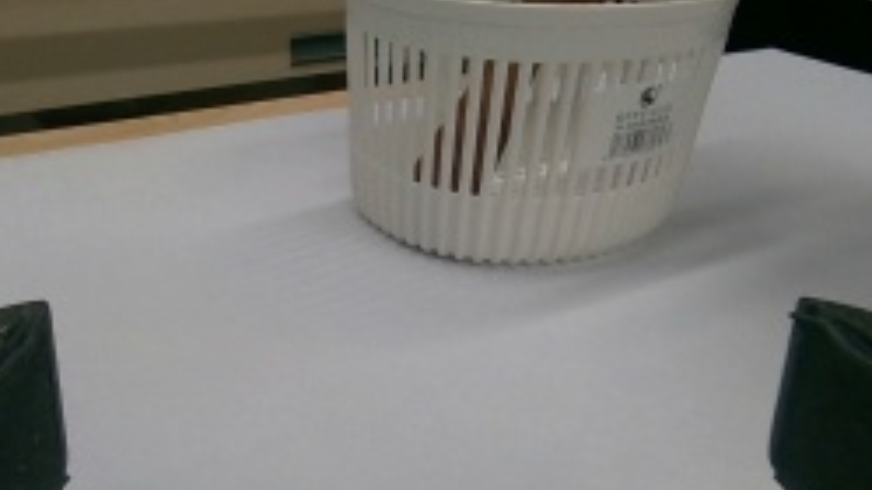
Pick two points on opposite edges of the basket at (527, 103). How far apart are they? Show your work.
Actual span: about 14.2 cm
Opposite edges: (348, 30), (687, 153)
Apparent span = sqrt((687 - 348)^2 + (153 - 30)^2) = 361 px
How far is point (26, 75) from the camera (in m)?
1.348
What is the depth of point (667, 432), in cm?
22.1
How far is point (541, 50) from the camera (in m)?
0.252
